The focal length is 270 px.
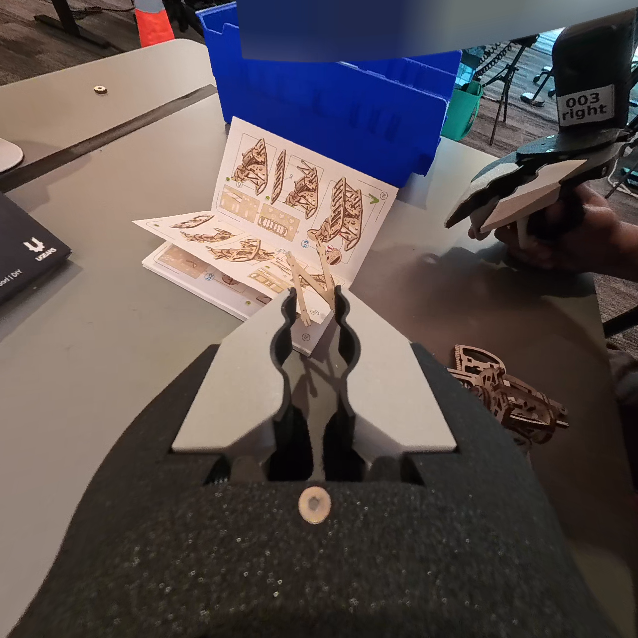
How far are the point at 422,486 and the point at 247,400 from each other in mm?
47

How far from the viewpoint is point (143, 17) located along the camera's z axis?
3.785 ft

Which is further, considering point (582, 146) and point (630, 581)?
point (582, 146)

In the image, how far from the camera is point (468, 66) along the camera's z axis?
2.089 meters

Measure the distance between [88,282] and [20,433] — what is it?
4.43 inches

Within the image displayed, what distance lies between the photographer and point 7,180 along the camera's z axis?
0.842 ft

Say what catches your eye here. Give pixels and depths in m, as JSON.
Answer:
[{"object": "tabletop", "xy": [103, 345], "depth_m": 0.190}]

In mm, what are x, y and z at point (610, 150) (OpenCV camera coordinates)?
(232, -134, 213)

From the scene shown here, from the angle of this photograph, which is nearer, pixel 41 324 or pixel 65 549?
pixel 65 549

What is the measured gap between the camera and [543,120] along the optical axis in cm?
252.3

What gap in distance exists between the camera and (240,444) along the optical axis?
6.4 centimetres

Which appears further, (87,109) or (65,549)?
(87,109)

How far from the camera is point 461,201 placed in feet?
0.804

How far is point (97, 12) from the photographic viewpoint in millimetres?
2074

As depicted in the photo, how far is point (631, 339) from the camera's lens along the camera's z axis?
1.237 metres

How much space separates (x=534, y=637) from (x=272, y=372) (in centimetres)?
6.9

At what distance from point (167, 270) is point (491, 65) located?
2.996m

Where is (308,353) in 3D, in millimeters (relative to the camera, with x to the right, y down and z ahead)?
(-8, 26, 206)
